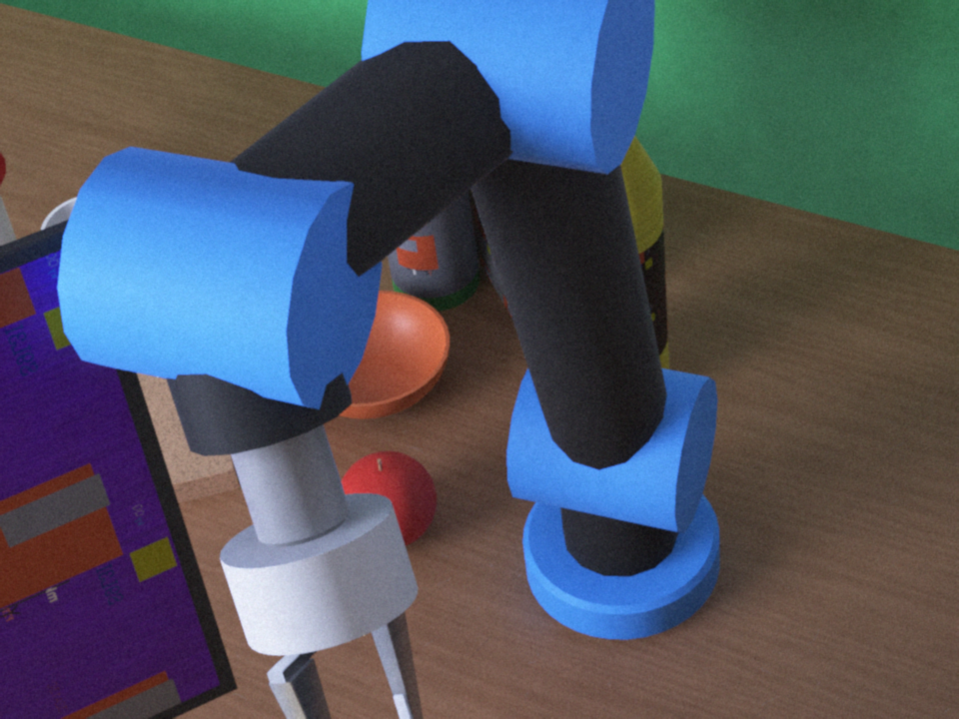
- Camera-to-surface at (207, 19) range?
- 201 cm
- Is the surface at (169, 718) nearer than 80 cm to the camera or not?
- no
- Can you tell how far the surface at (439, 345) is from the camera?
- 145 cm
- Work out how far the surface at (58, 215) is from the camera's viewpoint.
- 146 cm
- Estimate the distance between the camera and the surface at (716, 481).
- 136 cm
- Given the surface at (727, 414) and the surface at (564, 313), return the one closer to the camera.
- the surface at (564, 313)
